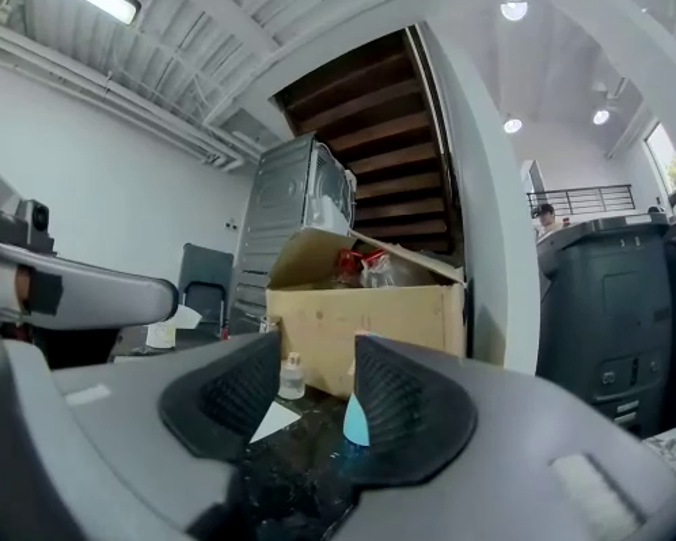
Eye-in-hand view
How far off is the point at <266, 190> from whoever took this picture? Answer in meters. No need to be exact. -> 1.12 metres
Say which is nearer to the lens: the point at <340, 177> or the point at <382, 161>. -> The point at <340, 177>
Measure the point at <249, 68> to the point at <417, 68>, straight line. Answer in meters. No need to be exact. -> 1.43 metres
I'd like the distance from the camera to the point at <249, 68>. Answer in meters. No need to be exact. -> 1.17 metres
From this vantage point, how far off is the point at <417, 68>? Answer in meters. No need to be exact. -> 1.00 metres
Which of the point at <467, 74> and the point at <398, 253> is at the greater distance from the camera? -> The point at <467, 74>
